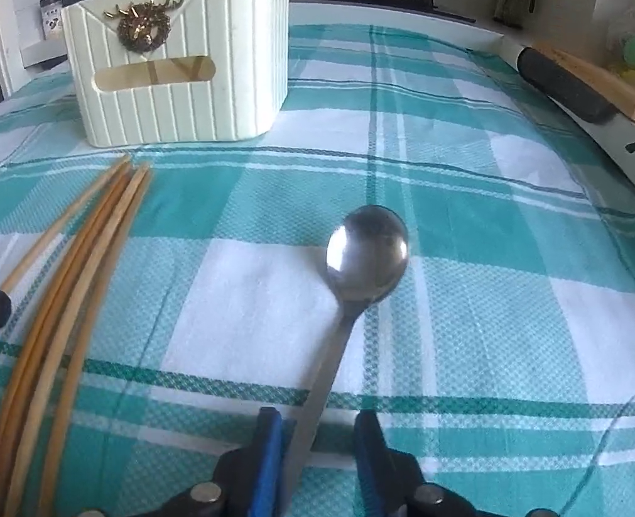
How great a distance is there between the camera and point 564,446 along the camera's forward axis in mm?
113

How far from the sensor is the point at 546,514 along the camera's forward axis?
0.186ft

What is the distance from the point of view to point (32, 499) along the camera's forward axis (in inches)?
3.44

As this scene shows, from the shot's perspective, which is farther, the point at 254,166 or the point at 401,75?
the point at 401,75

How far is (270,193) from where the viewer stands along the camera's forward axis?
22.0 cm

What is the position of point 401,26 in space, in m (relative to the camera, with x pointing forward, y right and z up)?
(0.603, 0.150, 0.428)

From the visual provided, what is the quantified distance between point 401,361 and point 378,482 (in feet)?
0.23

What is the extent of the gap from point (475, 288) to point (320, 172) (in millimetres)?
119

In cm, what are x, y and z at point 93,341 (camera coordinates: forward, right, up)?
(14.0, -9.4, -3.2)

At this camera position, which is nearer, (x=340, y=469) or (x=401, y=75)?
(x=340, y=469)

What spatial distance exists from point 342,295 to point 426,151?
0.16 m

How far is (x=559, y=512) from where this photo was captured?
9.4 centimetres

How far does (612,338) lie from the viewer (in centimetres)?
15.1

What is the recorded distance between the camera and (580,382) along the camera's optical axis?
13.3cm

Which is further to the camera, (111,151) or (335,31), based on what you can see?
(335,31)

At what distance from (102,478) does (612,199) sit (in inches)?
14.99

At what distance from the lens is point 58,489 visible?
9.3 centimetres

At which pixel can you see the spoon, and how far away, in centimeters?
(353,283), 16.0 centimeters
